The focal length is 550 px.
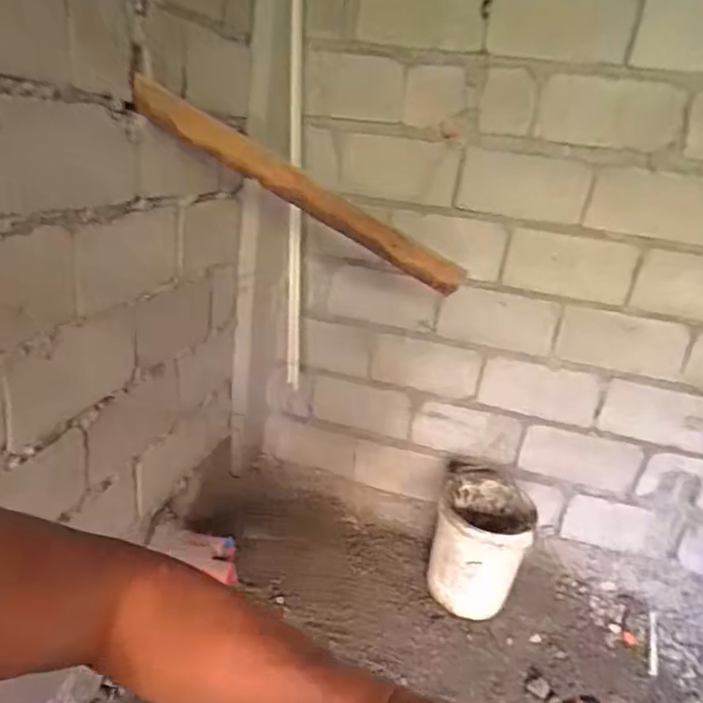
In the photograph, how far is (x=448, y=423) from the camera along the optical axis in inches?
79.47

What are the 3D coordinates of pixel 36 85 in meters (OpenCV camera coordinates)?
(-0.540, -0.456, 0.942)

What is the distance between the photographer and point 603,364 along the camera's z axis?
1.817 m

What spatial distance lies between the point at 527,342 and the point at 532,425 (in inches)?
12.11

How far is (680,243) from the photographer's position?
1.686m

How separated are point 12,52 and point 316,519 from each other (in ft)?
5.363

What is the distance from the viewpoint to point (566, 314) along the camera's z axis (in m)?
1.787

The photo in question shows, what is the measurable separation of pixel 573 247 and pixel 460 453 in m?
0.833

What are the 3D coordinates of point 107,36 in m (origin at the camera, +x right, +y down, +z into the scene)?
(-0.484, -0.626, 1.092)

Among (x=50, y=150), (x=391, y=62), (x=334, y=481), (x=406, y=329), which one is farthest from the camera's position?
(x=334, y=481)

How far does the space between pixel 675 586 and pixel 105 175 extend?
215.5cm

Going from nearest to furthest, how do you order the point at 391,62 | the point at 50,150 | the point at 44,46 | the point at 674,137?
the point at 44,46, the point at 50,150, the point at 674,137, the point at 391,62

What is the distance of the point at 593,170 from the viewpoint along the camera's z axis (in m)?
1.671

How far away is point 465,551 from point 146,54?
4.996 feet

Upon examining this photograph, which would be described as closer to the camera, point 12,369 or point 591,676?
point 12,369

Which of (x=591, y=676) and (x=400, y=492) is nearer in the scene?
(x=591, y=676)

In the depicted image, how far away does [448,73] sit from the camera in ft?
5.446

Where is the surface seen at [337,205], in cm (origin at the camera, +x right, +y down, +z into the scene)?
(-2.9, -30.8, 115.7)

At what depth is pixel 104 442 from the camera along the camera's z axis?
132.2 cm

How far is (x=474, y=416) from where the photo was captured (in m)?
1.986

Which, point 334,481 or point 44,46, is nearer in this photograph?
point 44,46

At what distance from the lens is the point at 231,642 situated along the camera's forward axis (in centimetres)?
35.4

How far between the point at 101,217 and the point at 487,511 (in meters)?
1.459
